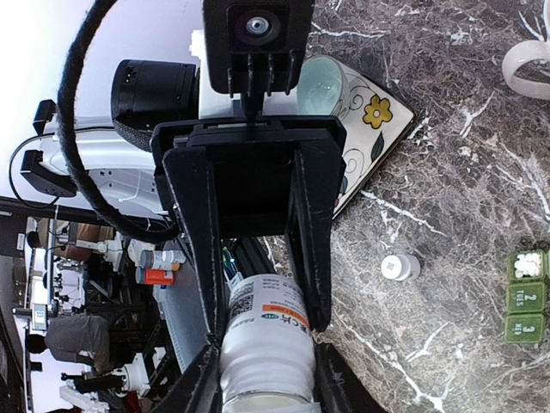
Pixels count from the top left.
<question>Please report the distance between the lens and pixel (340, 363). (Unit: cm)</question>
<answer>Pixel (340, 363) sits 7.9 cm from the camera.</answer>
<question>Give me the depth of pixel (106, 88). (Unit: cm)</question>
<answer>From the viewpoint of this photo, pixel (106, 88) is 54.9 cm away.</answer>
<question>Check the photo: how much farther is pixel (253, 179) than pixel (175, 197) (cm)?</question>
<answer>Compared with pixel (175, 197), pixel (253, 179) is farther from the lens by 2.8 cm.</answer>
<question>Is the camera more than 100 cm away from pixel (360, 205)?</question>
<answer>no</answer>
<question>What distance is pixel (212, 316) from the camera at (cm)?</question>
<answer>Pixel (212, 316) appears at a camera distance of 9.7 cm.</answer>
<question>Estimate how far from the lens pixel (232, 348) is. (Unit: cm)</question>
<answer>The camera is separated from pixel (232, 348) by 8.3 cm.</answer>
